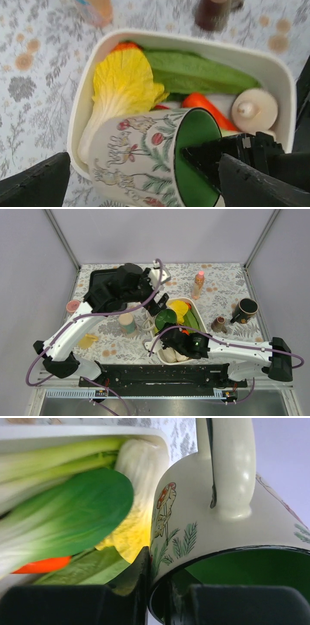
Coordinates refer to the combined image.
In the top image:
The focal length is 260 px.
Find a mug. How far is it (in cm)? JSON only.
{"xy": [142, 151], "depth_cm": 22.5}
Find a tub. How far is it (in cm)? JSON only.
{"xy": [275, 72], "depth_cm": 44.0}
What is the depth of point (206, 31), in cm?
53.4
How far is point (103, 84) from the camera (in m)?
0.44
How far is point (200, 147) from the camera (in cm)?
28.3
